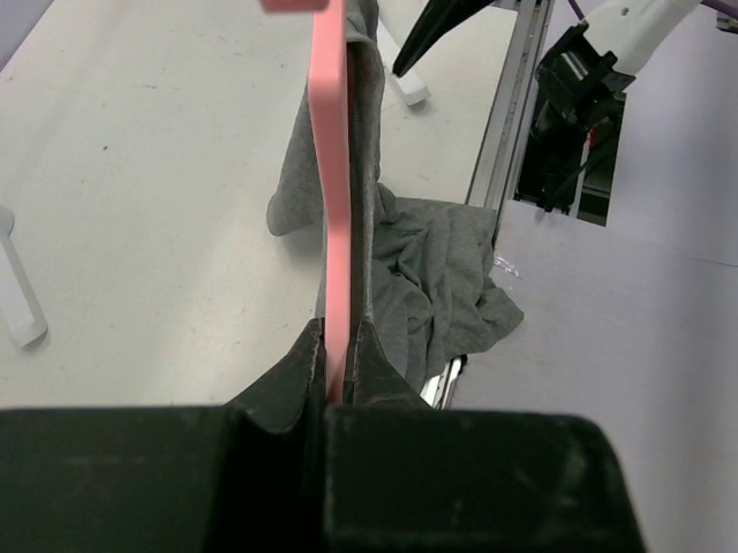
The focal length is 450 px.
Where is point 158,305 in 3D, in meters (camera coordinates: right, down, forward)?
(-0.238, 0.029, 0.532)

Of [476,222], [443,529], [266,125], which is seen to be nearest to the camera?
[443,529]

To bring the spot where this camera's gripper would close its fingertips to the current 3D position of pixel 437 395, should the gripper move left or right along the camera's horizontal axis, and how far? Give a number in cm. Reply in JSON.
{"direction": "right", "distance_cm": 8.9}

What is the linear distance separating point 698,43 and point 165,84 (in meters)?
0.754

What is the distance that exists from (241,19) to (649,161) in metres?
0.611

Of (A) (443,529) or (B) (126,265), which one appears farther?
(B) (126,265)

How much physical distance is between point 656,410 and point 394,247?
0.329 metres

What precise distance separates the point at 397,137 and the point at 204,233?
0.909ft

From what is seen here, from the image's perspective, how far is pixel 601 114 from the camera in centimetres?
47.1

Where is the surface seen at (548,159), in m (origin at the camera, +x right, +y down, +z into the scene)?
(0.239, -0.155, 0.573)

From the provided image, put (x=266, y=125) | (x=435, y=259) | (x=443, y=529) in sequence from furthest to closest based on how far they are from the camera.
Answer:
(x=266, y=125)
(x=435, y=259)
(x=443, y=529)

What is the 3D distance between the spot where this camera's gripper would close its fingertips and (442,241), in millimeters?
374

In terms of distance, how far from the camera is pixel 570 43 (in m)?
0.451

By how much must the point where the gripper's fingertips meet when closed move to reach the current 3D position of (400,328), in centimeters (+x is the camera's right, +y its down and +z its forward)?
(4.6, 3.1, 30.1)

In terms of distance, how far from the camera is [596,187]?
0.567m

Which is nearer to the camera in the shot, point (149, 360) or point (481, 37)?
point (149, 360)

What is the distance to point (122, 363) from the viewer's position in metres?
0.510

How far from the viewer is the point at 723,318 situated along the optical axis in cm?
50.6

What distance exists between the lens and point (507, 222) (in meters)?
0.548

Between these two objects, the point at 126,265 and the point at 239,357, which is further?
the point at 126,265

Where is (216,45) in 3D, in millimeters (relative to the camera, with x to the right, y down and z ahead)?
(-212, -348, 662)

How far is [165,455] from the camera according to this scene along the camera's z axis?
33 mm

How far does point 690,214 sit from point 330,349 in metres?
0.602

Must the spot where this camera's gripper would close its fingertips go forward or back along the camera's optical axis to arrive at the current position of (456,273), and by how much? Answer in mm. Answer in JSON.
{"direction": "forward", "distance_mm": 351}

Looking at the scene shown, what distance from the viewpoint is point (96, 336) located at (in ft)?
1.712

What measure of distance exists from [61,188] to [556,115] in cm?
62.9

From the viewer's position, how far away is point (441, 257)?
49.6 cm
